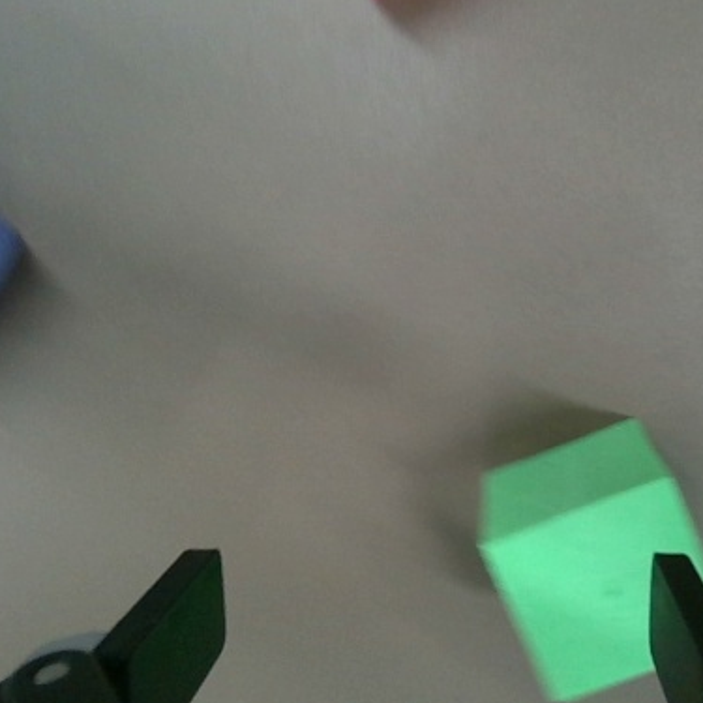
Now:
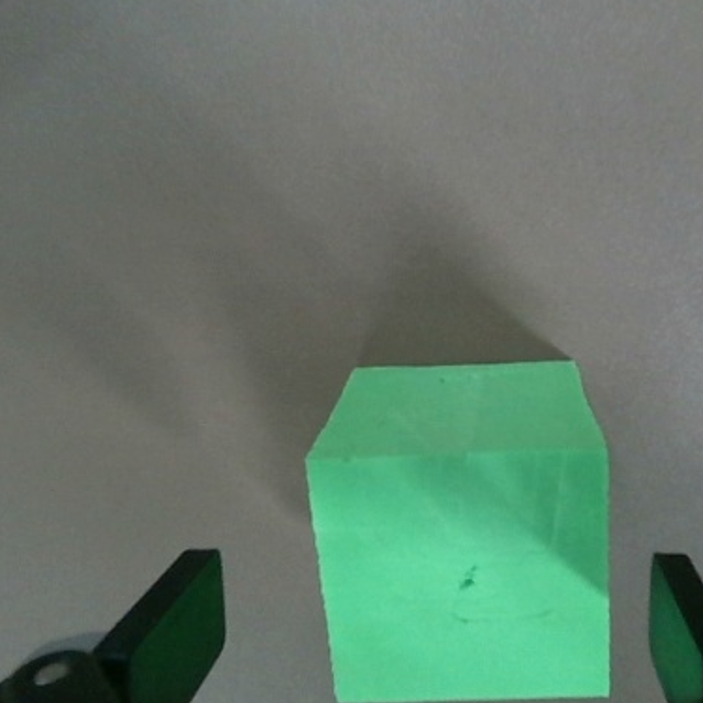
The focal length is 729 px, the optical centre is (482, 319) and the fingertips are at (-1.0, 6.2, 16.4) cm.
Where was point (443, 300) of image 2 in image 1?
[531, 409]
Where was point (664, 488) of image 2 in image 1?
out of view
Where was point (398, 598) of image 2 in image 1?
[572, 620]
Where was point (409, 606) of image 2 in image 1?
[581, 622]
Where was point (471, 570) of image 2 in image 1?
[614, 583]
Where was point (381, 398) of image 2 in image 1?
[512, 490]
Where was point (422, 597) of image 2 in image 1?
[587, 613]
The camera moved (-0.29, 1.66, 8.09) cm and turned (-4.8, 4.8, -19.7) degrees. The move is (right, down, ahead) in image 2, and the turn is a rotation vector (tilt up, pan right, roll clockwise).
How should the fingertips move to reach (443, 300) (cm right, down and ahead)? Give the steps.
Same point in image 1: (531, 409)
Lens distortion: small
With the camera's turn undone = (531, 409) rotated by (4.8, -4.8, 19.7) degrees = (448, 349)
Disparity in y = 349 - 300 = 49 px
Pixels from centre = 349 - 319 = 30 px
Depth = (focal length × move down - pixels from centre × move ahead) / disparity = (729 × 1.66 - 30 × 8.09) / 49 = (1210.14 - 242.7) / 49 = 967.44 / 49 = 19.7 cm
Right of the camera = (x - centre x) × depth / focal length = (443 - 482) × 19.7 / 729 = -1.1 cm
Down from the camera = (y - centre y) × depth / focal length = (300 - 319) × 19.7 / 729 = -0.5 cm
From the fingertips = (right, down, depth) - fingertips = (-1.1, -0.5, 19.7) - (-1.0, 6.2, 16.4) = (-0.1, -6.7, 3.3) cm
Between the fingers? no
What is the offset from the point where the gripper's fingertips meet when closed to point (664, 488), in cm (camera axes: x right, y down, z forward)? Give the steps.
Same point in image 1: out of view, so can't triangulate
Depth by eye ≈ 21.3 cm
Right of the camera = (x - centre x) × depth / focal length = (664 - 482) × 21.3 / 729 = 5.3 cm
Down from the camera = (y - centre y) × depth / focal length = (488 - 319) × 21.3 / 729 = 4.9 cm
From the fingertips = (right, down, depth) - fingertips = (5.3, 4.9, 21.3) - (-1.0, 6.2, 16.4) = (6.3, -1.3, 4.9) cm
Between the fingers? no
